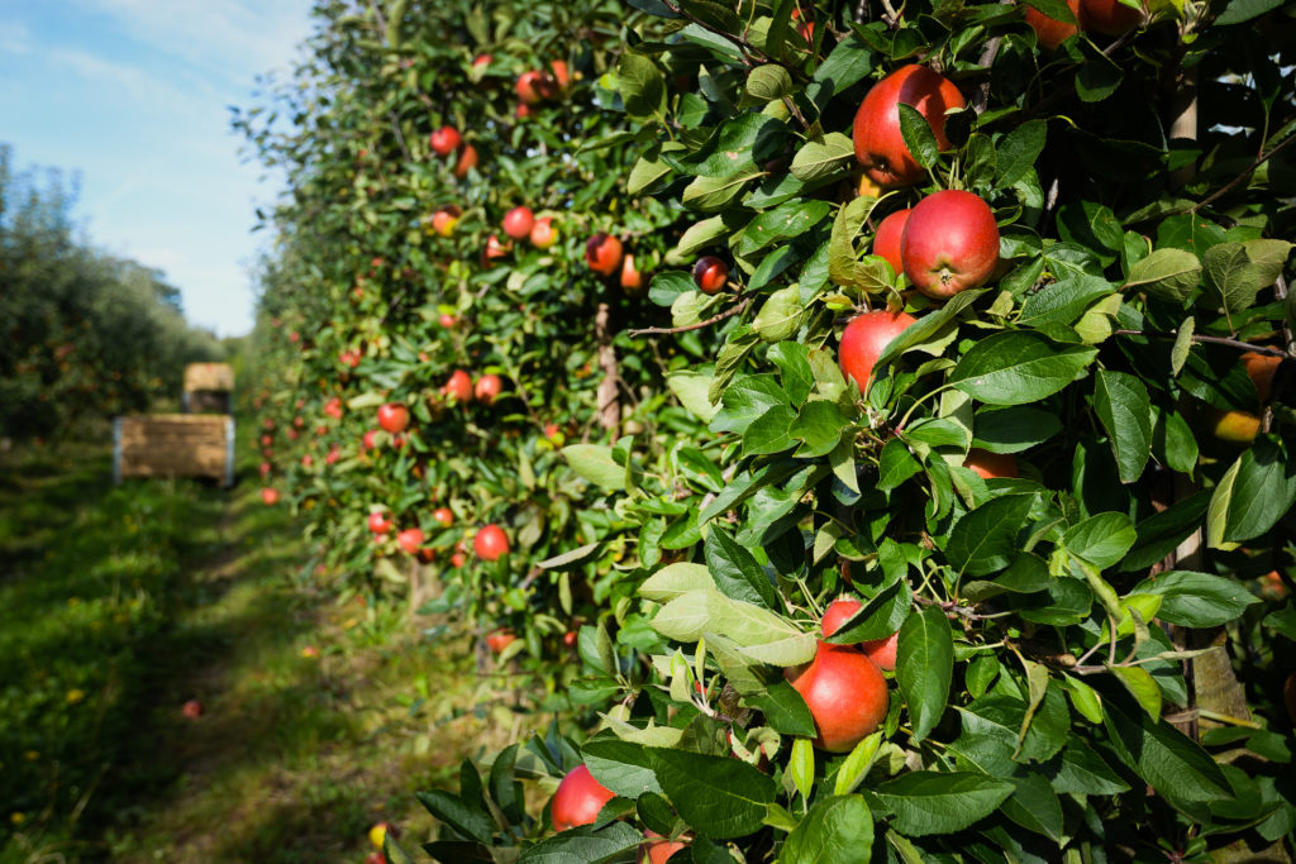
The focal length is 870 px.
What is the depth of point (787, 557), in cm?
68.2
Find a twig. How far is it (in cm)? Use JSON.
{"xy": [1215, 342], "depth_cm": 59.5}
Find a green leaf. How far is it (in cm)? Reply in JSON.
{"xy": [1019, 368], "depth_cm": 56.4}
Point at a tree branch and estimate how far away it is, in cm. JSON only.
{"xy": [694, 327], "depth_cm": 79.4}
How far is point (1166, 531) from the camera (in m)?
0.614
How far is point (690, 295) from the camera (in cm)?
83.8
